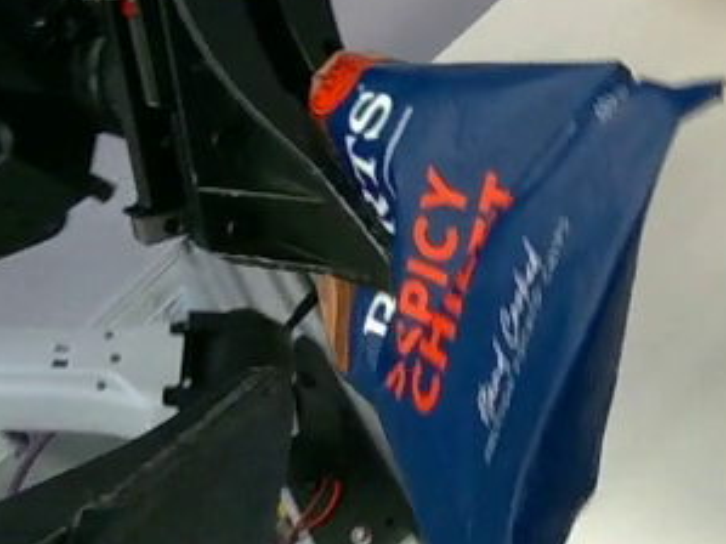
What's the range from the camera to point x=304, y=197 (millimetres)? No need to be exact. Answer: around 291 mm
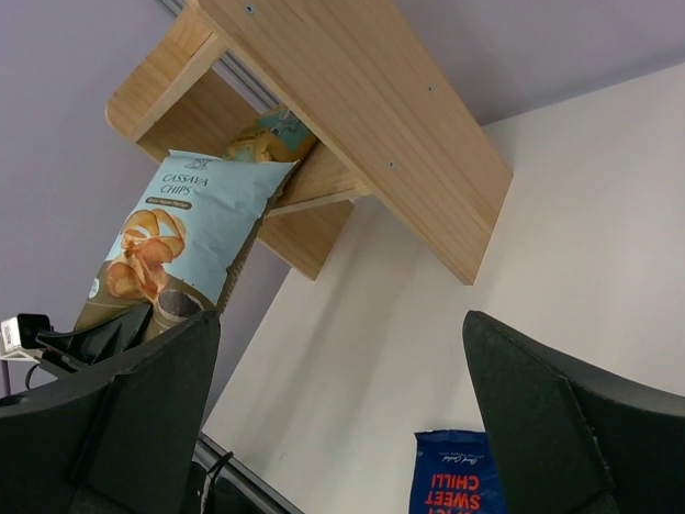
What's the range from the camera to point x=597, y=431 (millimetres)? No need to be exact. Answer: around 70 mm
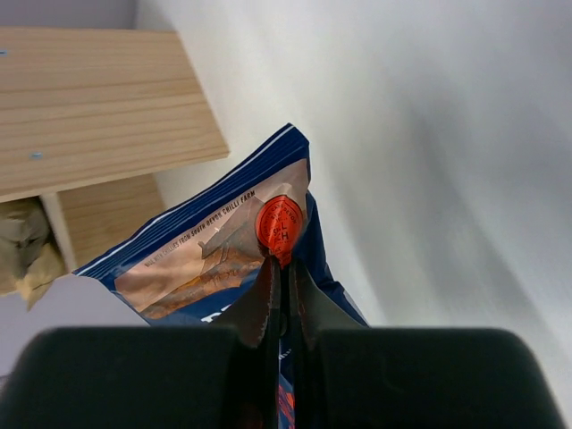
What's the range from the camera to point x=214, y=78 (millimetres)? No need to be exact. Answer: around 438 mm
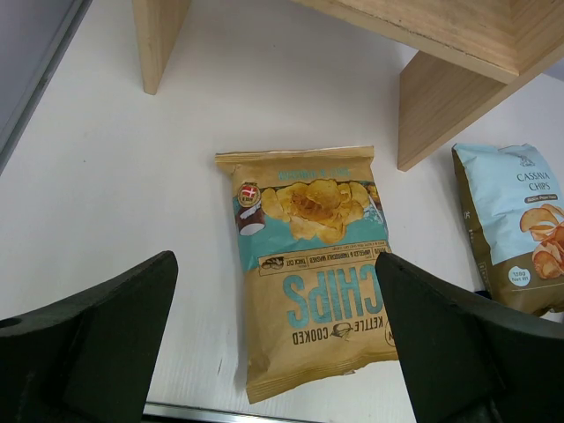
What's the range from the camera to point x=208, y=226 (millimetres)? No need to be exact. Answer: around 421 mm
